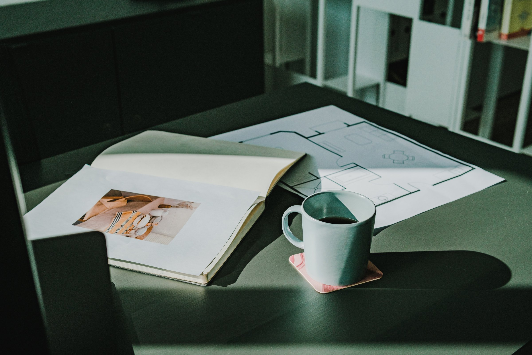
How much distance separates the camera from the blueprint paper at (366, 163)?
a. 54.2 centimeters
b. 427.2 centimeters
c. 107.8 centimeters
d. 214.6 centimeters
c.
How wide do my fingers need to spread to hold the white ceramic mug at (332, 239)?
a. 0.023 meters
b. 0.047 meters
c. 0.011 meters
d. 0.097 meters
d.
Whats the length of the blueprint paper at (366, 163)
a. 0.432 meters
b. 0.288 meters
a.
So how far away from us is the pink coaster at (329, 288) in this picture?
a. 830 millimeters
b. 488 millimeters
a.
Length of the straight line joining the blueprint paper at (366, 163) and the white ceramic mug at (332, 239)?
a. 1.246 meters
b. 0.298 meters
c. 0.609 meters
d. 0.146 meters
b.
